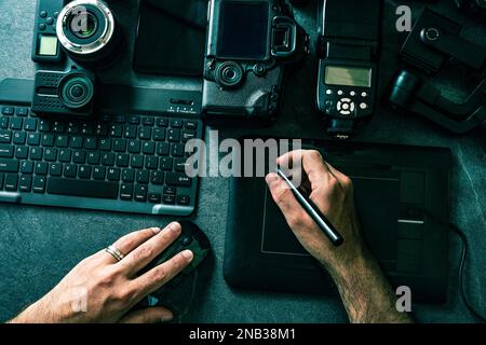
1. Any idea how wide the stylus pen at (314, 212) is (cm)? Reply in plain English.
Width-wise, the stylus pen at (314, 212) comes in at 1.1 centimeters.
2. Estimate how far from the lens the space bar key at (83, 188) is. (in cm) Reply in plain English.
The estimated depth of the space bar key at (83, 188) from the camera is 96.1 centimeters.
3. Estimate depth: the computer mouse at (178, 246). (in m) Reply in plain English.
The range from the camera to the computer mouse at (178, 246) is 0.931 meters.
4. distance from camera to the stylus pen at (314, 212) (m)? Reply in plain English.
The camera sees the stylus pen at (314, 212) at a depth of 0.875 meters.
